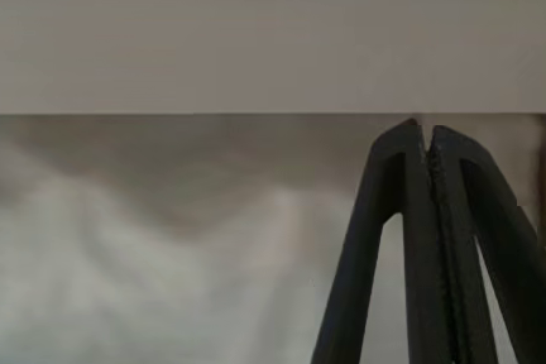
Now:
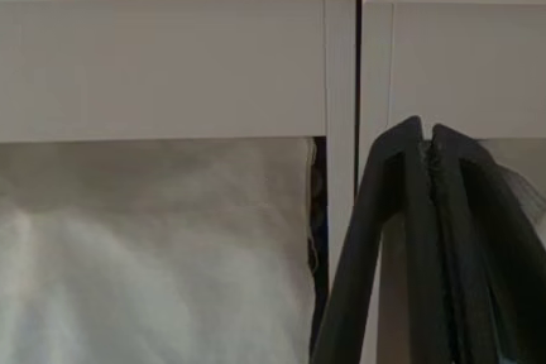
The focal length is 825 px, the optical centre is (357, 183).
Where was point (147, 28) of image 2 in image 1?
[535, 5]
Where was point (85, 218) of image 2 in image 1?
[337, 195]
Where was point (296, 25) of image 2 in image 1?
out of view
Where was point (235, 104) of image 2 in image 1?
out of view
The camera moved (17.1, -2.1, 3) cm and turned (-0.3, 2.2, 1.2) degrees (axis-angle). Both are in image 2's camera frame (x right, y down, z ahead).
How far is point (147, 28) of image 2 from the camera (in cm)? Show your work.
In image 1: (535, 5)
Lens distortion: small
Corrected for the turn = (535, 5) rotated by (0.3, -2.2, -1.2) degrees = (499, -2)
Parallax in x = 499 - 147 = 352 px
Pixels from centre = 499 - 357 = 142 px
Depth = (focal length * move right - pixels from centre * move ahead) / parallax = (825 * 17.1 - 142 * 3) / 352 = (14107.5 - 426) / 352 = 13681.5 / 352 = 38.9 cm
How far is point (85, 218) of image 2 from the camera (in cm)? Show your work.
In image 1: (337, 195)
Lens distortion: small
Corrected for the turn = (337, 195) rotated by (0.3, -2.2, -1.2) degrees = (305, 191)
Parallax in x = 305 - 85 = 220 px
Pixels from centre = 305 - 357 = -52 px
Depth = (focal length * move right - pixels from centre * move ahead) / parallax = (825 * 17.1 - (-52) * 3) / 220 = (14107.5 - (-156)) / 220 = 14263.5 / 220 = 64.8 cm
